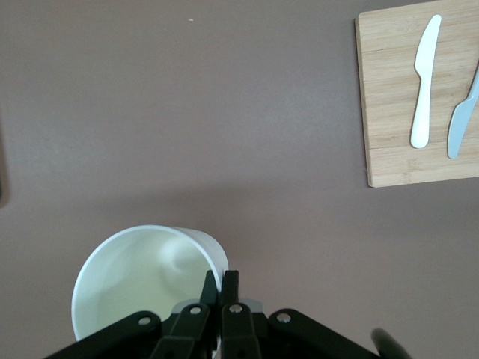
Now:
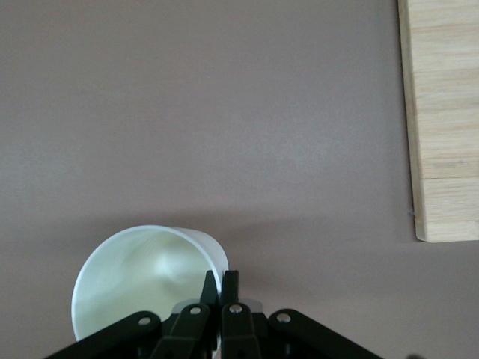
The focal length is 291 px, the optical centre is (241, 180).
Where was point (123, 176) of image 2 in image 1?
[185, 156]
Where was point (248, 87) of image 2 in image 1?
[259, 95]
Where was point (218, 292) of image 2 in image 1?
on the gripper
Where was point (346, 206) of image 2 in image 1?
[324, 167]
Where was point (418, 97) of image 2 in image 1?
[367, 97]
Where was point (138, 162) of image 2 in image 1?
[193, 147]
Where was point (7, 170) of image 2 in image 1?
[114, 156]
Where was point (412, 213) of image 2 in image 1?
[365, 170]
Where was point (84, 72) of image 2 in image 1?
[155, 91]
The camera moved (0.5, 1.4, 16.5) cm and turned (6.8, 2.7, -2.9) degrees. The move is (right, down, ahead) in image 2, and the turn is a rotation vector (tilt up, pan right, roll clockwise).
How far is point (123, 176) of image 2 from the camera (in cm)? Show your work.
In image 1: (185, 156)
Lens distortion: small
With the camera's turn undone = (185, 156) rotated by (-6.8, -2.7, 2.9) degrees = (171, 187)
Shift in x = 171 - 123 = 48 px
Pixels from centre = 171 - 241 = -70 px
Depth = (focal length * move right - pixels from centre * move ahead) / shift = (291 * 0.5 - (-70) * 16.5) / 48 = (145.5 - (-1155)) / 48 = 1300.5 / 48 = 27.1 cm
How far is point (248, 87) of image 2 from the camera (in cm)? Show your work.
In image 1: (259, 95)
Lens distortion: small
With the camera's turn undone = (259, 95) rotated by (-6.8, -2.7, 2.9) degrees = (248, 132)
Shift in y = 132 - 87 = 45 px
Pixels from centre = 132 - 180 = -48 px
Depth = (focal length * move down - pixels from centre * move ahead) / shift = (291 * 1.4 - (-48) * 16.5) / 45 = (407.4 - (-792)) / 45 = 1199.4 / 45 = 26.7 cm
